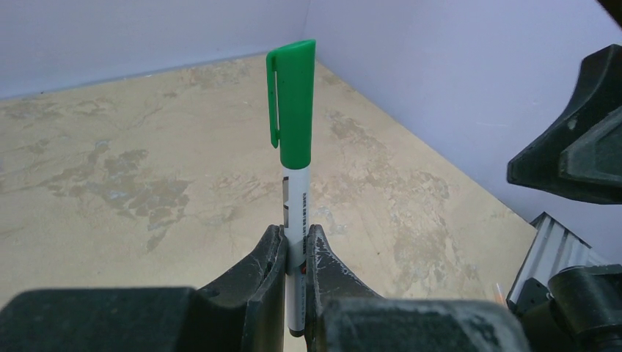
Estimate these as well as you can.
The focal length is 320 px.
Q1. Find the true width of the green cap. Tell me briefly.
A1. The green cap is roughly 14 mm across.

Q2. Along the viewing direction, how far away is the green cap? Tell me briefly.
A2. The distance between the lens and the green cap is 93 mm.

Q3. How long is the green cap in actual size? Tell me briefly.
A3. The span of the green cap along its longest direction is 41 mm.

